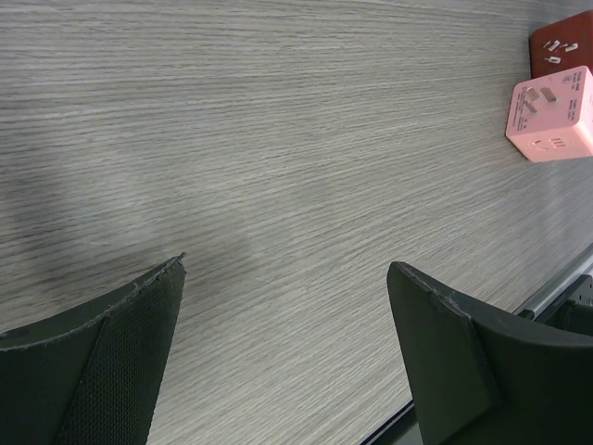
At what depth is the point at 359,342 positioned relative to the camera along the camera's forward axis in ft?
0.775

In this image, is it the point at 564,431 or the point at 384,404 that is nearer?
the point at 564,431

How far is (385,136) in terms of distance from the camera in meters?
0.248

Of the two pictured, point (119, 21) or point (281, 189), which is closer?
point (119, 21)

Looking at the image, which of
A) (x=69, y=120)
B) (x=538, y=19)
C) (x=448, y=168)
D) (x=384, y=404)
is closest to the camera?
(x=69, y=120)

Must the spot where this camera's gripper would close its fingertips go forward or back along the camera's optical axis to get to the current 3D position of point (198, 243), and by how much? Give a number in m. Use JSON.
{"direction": "forward", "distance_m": 0.023}

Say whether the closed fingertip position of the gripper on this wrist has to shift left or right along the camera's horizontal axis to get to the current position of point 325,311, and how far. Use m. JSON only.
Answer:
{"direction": "right", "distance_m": 0.020}

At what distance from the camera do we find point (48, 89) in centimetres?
13.7

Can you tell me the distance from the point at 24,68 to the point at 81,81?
0.059 ft

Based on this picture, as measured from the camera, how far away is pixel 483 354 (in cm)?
7.8

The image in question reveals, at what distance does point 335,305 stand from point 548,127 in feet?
0.843

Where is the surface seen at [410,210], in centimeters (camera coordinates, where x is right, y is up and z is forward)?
(8.2, 1.0, 26.4)

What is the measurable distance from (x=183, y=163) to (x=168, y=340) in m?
0.080

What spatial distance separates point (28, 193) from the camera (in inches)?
5.25

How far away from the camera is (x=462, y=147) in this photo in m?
0.304

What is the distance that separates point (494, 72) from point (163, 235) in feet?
1.086

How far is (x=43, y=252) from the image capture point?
0.136m

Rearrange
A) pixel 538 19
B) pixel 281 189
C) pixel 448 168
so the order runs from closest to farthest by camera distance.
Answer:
1. pixel 281 189
2. pixel 448 168
3. pixel 538 19

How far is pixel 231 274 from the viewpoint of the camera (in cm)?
18.2

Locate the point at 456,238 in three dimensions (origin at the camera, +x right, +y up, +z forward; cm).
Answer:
(13.2, -1.2, 30.1)

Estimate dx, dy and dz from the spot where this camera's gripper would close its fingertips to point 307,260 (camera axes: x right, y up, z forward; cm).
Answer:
(0.9, -0.2, 6.1)

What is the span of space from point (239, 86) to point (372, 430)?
0.765ft

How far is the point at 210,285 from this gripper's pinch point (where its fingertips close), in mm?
48

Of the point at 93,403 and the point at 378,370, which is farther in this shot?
the point at 378,370

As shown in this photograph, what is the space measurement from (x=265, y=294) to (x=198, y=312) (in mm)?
37

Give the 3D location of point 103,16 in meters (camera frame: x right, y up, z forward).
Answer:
(-0.079, 0.085, 0.147)

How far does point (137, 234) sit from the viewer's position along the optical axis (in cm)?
15.6
